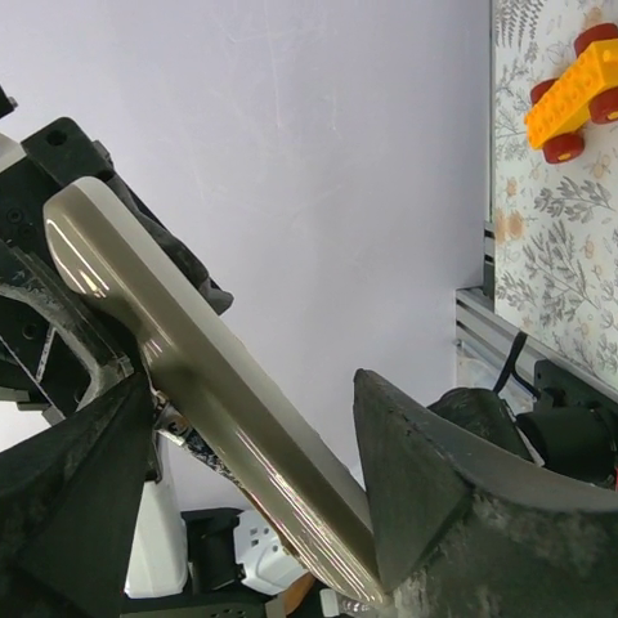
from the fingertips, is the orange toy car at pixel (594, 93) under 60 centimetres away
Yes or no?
Yes
